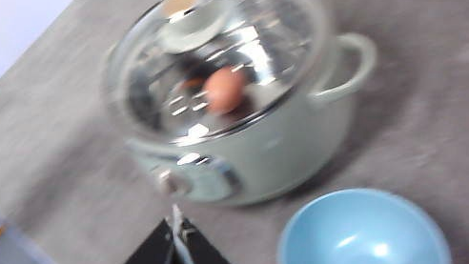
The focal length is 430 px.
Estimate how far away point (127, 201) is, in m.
0.543
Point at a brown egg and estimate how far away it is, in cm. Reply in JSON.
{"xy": [224, 85], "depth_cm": 46.0}
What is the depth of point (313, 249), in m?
0.383
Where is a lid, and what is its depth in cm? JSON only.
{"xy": [222, 49], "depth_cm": 50.9}
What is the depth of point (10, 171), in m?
0.687
